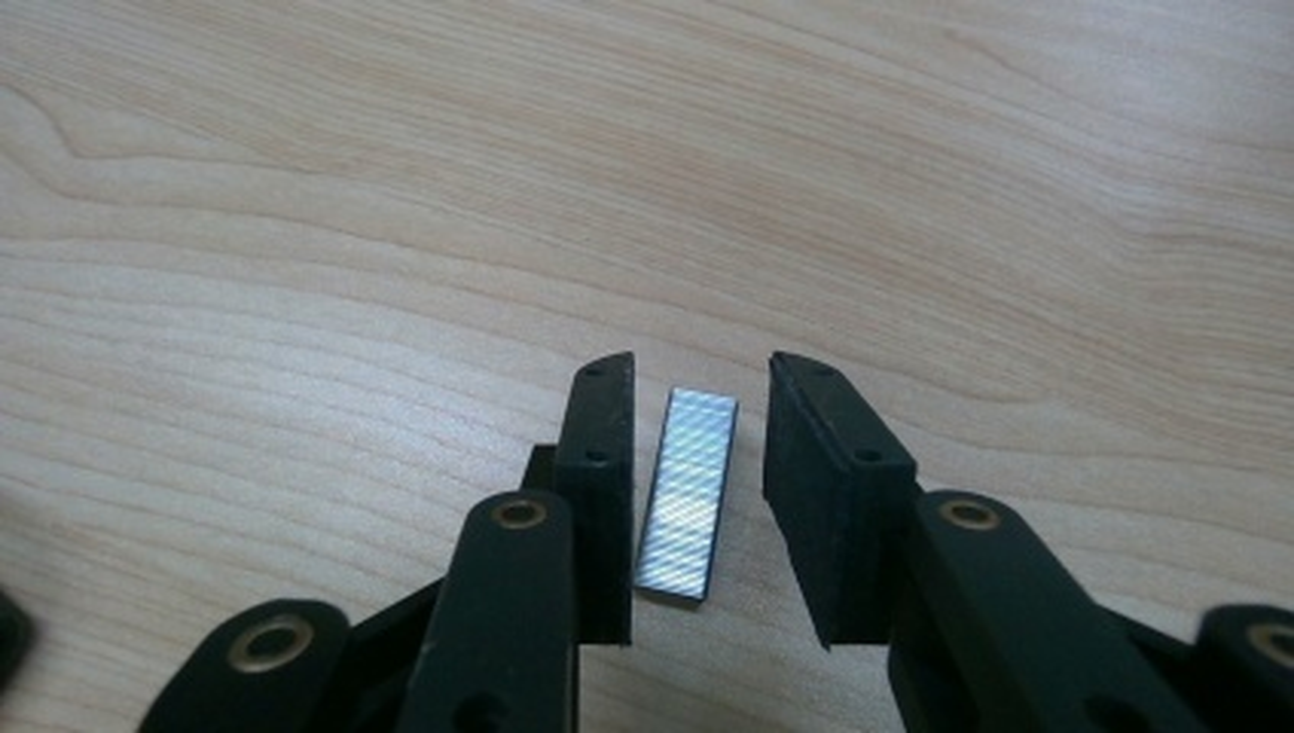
| the metal staple channel grip opening (centimetres) | 1.2 |
| the metal staple channel estimated length (centimetres) | 3.5 |
